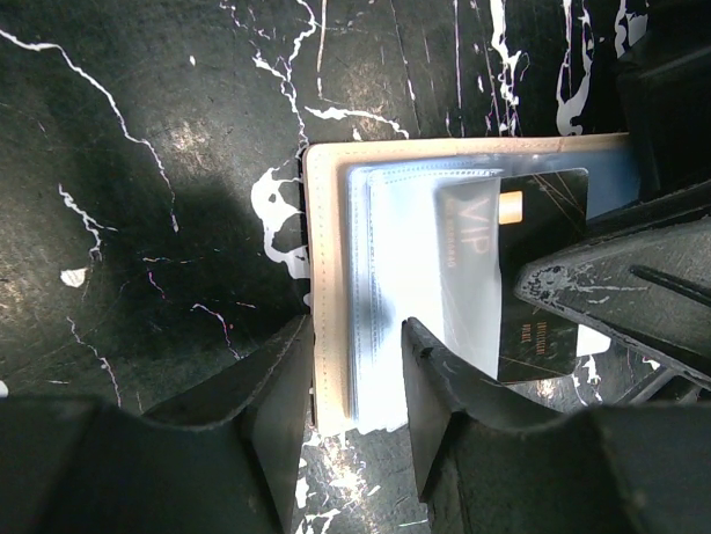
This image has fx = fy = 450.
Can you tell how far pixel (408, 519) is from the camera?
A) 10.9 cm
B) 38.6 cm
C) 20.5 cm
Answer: C
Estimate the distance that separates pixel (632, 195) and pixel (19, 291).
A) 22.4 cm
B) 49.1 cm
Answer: A
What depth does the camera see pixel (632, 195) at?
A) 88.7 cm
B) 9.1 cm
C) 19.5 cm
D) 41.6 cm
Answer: C
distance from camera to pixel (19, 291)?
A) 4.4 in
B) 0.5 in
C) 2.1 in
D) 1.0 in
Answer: A
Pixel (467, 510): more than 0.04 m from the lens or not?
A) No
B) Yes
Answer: B
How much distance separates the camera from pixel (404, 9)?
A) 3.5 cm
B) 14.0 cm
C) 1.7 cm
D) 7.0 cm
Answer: B
